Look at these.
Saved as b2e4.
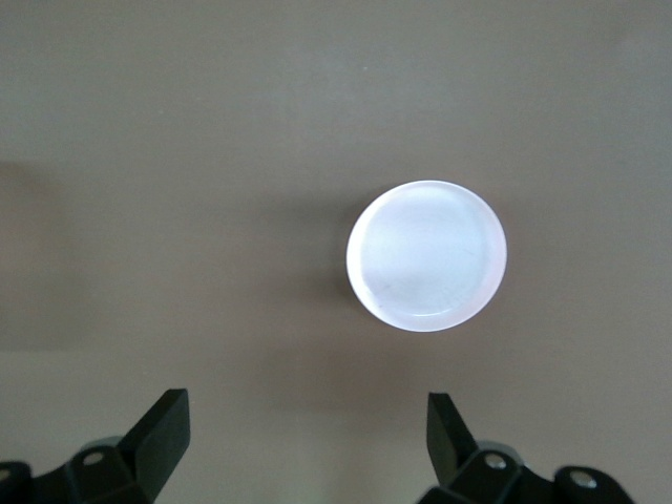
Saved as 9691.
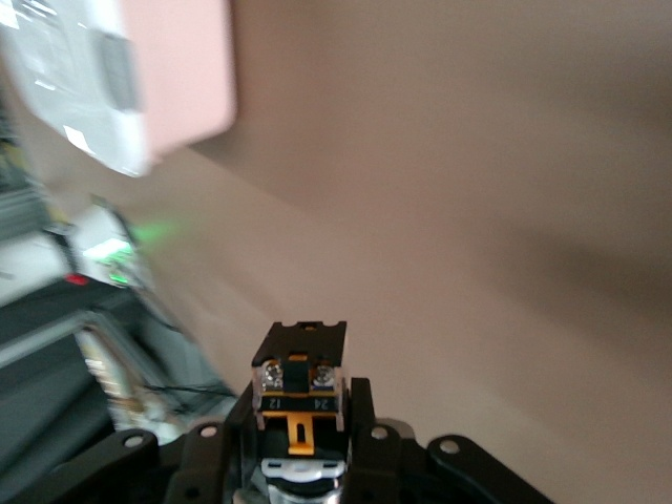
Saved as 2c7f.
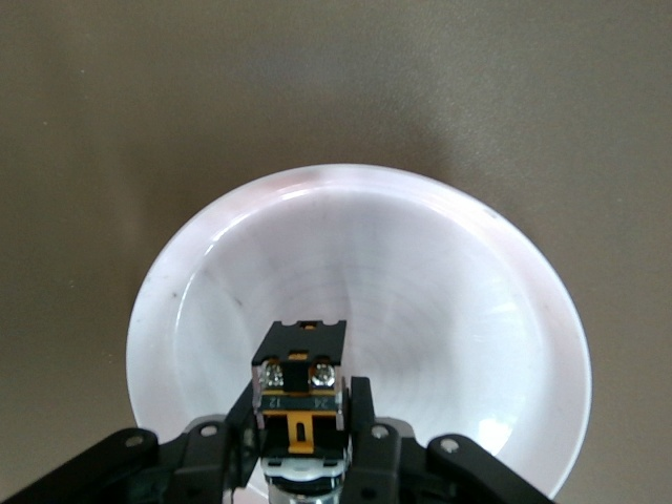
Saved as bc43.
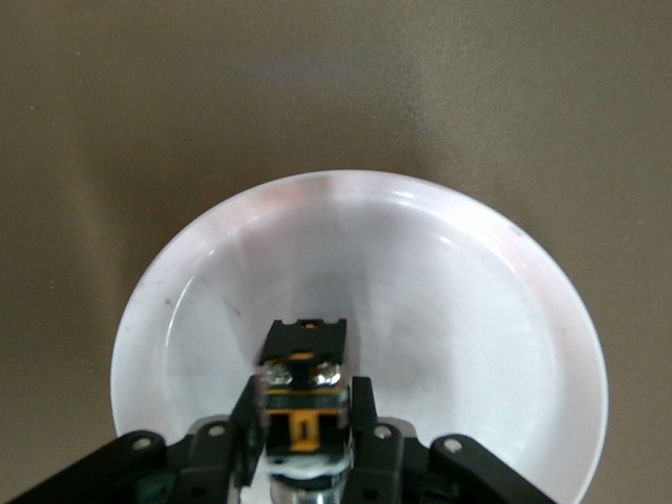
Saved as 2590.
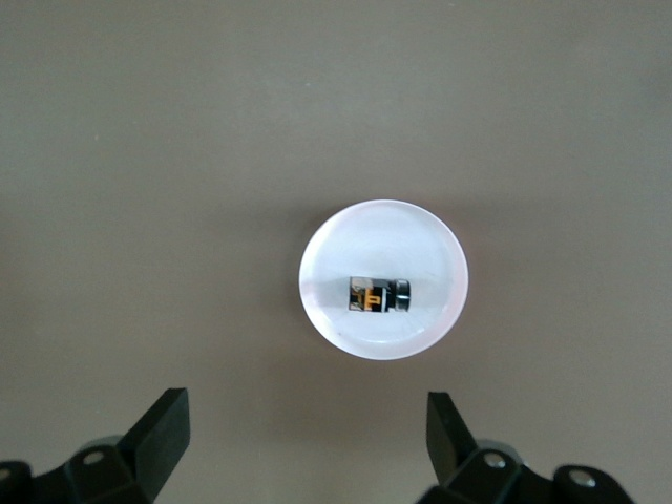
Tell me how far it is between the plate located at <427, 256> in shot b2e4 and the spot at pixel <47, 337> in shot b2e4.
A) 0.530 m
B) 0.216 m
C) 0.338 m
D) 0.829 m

A

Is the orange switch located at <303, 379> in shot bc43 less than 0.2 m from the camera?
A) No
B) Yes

B

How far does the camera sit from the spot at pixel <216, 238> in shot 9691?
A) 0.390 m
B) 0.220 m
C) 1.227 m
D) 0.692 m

D

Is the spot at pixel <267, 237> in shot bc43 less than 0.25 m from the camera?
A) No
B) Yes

B

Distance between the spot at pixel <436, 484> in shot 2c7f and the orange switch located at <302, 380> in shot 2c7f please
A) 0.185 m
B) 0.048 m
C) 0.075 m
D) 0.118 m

B

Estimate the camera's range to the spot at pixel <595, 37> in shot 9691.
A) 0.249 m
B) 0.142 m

A

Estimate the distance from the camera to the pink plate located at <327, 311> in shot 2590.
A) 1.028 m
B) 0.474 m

B

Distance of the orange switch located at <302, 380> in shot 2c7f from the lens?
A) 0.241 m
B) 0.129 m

B

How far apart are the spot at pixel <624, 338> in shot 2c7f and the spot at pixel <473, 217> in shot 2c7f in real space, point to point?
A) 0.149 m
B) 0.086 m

B

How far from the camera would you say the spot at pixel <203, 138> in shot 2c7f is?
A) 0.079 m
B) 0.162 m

B

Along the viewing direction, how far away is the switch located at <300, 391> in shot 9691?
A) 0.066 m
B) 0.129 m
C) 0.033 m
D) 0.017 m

B

